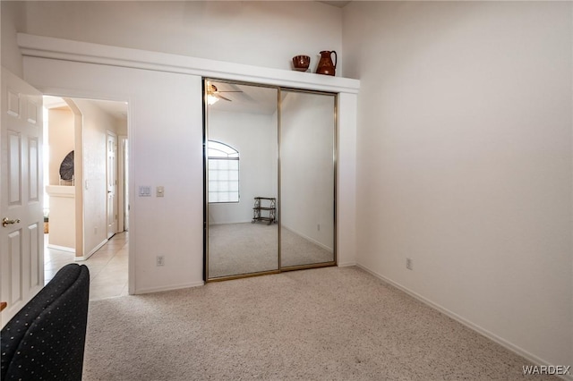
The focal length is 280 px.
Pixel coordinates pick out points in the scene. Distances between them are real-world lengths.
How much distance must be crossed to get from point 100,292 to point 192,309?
115cm

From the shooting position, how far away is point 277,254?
356 cm

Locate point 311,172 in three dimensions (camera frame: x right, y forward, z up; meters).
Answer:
(0.33, 3.75, 0.25)

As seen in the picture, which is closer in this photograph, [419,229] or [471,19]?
[471,19]

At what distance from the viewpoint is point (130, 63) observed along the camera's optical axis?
9.06 ft

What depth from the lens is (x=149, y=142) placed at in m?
2.88

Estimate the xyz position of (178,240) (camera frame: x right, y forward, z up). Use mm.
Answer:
(-1184, 3027, -545)

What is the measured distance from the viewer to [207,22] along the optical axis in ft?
10.5

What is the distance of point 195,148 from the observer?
306 cm

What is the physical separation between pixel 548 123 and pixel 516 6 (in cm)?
87

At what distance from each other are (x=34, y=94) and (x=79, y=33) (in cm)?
79

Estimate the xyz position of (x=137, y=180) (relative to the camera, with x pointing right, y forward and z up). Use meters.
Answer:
(-1.54, 2.85, 0.11)

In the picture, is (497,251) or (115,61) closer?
(497,251)

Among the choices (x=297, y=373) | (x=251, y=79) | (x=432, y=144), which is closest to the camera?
(x=297, y=373)

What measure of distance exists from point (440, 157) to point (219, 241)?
2.49m

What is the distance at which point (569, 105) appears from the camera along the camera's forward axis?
1672 millimetres

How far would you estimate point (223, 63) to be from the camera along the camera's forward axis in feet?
9.96

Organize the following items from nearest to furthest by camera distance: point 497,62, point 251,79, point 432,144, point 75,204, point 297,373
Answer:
point 297,373 → point 497,62 → point 432,144 → point 251,79 → point 75,204

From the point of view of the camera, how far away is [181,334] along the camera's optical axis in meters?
2.16

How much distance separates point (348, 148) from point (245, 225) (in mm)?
1714

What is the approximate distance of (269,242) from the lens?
3.56m

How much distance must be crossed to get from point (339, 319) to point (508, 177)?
1710mm

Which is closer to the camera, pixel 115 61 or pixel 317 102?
pixel 115 61
